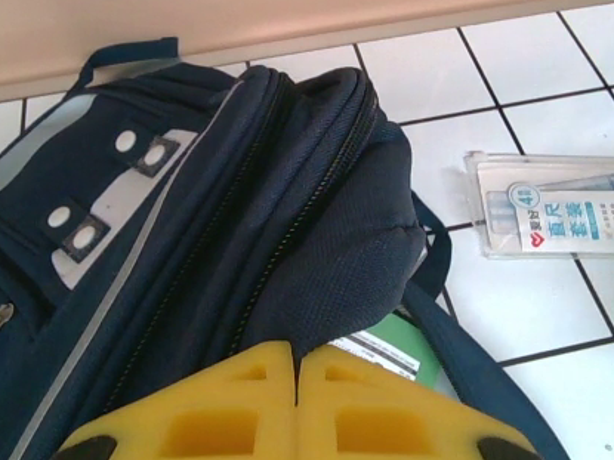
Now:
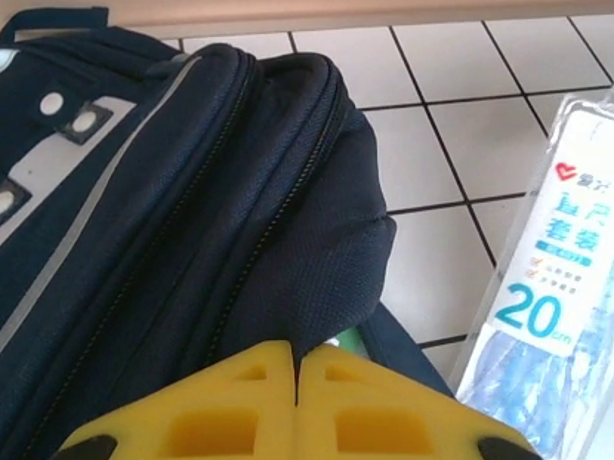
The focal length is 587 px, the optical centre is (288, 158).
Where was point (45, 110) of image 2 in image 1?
[120, 147]
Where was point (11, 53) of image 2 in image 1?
[90, 98]
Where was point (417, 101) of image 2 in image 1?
[491, 104]
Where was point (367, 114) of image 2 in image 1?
[439, 123]
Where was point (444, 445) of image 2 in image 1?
on the gripper
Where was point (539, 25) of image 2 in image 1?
out of view
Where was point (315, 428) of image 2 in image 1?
on the gripper
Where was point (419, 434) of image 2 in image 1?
on the gripper
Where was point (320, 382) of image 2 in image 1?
on the gripper
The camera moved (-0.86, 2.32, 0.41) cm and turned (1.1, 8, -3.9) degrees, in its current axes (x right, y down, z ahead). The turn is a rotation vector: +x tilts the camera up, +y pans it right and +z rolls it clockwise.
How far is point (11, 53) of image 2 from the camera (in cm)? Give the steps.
In image 1: (90, 98)
Lens distortion: small
Corrected for the turn = (90, 98) rotated by (-1.1, -8, 3.9) degrees = (-1, 89)
Disparity in y = 89 - 53 = 36 px
Pixels from centre = 89 - 158 = -69 px
Depth = (focal length · move down - pixels from centre · move ahead) / disparity = (587 · 2.32 - (-69) · 0.41) / 36 = (1361.84 - (-28.29)) / 36 = 1390.13 / 36 = 38.6 cm
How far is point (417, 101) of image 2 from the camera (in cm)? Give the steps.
In image 1: (491, 104)
Lens distortion: small
Corrected for the turn = (491, 104) rotated by (-1.1, -8, 3.9) degrees = (405, 128)
Disparity in y = 128 - 101 = 27 px
Pixels from centre = 128 - 158 = -30 px
Depth = (focal length · move down - pixels from centre · move ahead) / disparity = (587 · 2.32 - (-30) · 0.41) / 27 = (1361.84 - (-12.3)) / 27 = 1374.14 / 27 = 50.9 cm
